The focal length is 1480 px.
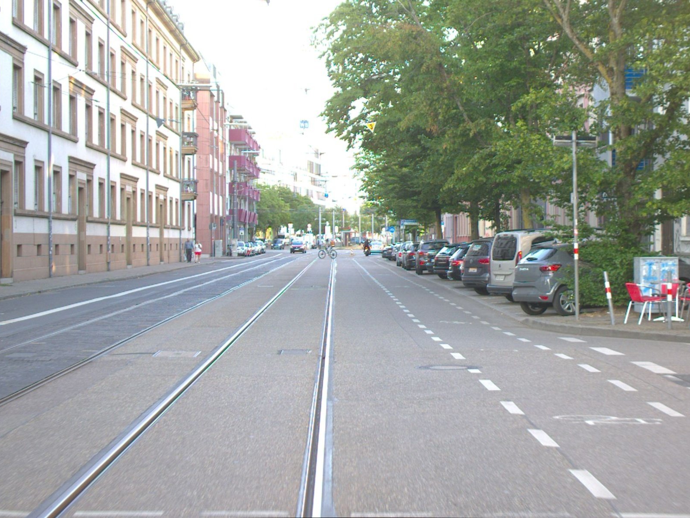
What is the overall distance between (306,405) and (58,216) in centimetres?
4261

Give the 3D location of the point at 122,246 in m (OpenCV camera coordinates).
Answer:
(-10.50, -0.57, 69.64)

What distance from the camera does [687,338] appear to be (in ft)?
76.6

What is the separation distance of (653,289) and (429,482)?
17.2 metres

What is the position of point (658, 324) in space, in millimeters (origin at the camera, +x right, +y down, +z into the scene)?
(5392, 1114, 25395)

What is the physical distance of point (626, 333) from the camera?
24.5m

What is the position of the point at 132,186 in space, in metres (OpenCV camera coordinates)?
(-10.53, -3.58, 73.15)

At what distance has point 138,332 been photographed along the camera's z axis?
23922 mm

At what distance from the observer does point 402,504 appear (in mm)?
8497

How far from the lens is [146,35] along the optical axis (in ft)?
260

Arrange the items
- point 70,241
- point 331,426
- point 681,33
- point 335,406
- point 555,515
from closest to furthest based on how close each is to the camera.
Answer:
point 555,515 → point 331,426 → point 335,406 → point 681,33 → point 70,241

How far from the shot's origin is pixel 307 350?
66.5ft

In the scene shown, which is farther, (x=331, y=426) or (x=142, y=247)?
(x=142, y=247)

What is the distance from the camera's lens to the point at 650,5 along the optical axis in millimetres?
28122

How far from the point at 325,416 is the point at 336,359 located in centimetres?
626

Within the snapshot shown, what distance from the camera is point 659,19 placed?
26822 millimetres

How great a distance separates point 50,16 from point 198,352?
36.5 m

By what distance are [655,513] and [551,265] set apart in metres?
21.8

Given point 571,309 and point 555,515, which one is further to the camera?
point 571,309

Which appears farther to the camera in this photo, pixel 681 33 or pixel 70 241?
pixel 70 241

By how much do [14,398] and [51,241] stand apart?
39.4 meters

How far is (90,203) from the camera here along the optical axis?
61349 mm

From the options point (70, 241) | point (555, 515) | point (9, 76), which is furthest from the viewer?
point (70, 241)
